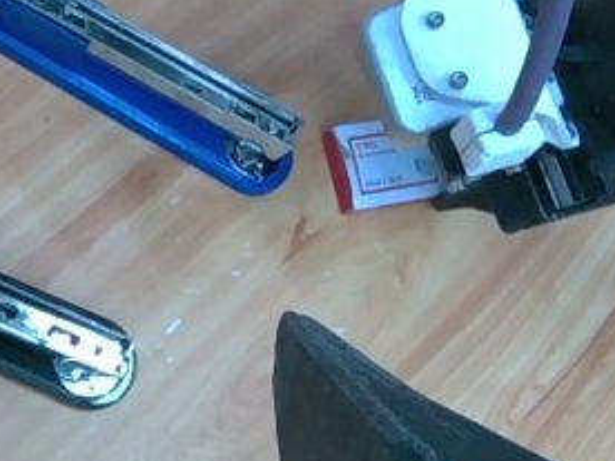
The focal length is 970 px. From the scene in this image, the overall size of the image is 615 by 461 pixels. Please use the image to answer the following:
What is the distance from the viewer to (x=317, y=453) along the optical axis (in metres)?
0.125

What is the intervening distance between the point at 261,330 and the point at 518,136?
15.1 centimetres

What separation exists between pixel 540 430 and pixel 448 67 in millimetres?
235

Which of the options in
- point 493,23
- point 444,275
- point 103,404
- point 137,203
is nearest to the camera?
point 493,23

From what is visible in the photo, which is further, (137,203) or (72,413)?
(137,203)

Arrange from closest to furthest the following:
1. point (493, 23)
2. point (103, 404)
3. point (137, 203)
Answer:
point (493, 23)
point (103, 404)
point (137, 203)

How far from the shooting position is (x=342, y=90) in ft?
1.529

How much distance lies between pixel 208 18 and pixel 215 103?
59 millimetres

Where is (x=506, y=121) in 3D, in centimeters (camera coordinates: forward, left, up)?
(29.9, -5.6, 3.2)

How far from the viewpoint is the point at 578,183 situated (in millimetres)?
362

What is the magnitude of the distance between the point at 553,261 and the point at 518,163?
0.560 feet

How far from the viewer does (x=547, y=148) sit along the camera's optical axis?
352mm

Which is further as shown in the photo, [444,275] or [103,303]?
[444,275]

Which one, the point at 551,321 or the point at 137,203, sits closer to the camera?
the point at 137,203

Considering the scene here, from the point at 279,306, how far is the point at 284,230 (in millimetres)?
34

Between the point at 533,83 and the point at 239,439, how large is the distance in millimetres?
192

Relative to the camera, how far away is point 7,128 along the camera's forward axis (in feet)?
1.234

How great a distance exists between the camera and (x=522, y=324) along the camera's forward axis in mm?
489

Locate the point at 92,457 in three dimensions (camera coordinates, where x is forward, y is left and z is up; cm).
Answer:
(36.6, 8.3, -8.8)

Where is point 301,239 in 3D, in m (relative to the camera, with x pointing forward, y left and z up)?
(0.437, 0.004, -0.004)

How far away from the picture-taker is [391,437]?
0.099m

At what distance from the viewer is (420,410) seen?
0.110 metres

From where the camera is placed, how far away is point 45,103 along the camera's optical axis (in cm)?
38.7
